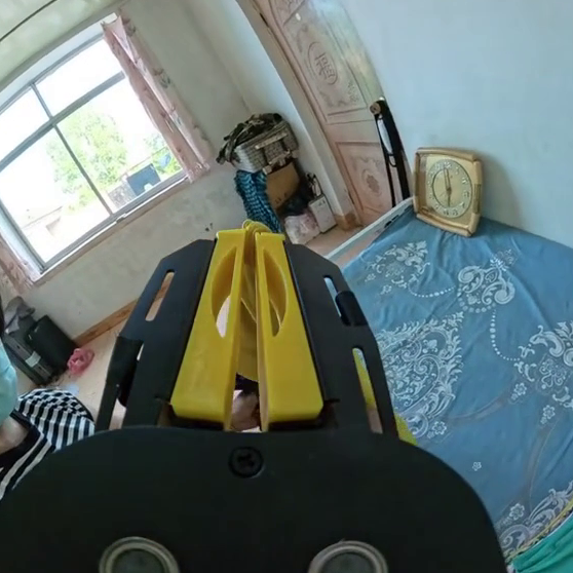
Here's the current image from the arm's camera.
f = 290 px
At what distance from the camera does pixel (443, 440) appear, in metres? Approximately 0.781 m.
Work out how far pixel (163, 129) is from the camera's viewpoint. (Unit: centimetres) 296.0 cm, roughly.
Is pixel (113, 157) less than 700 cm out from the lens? yes
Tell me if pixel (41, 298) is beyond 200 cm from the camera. yes
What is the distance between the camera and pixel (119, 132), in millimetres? Around 3025 mm.
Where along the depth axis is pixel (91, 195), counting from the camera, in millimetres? It's 3276 mm away.
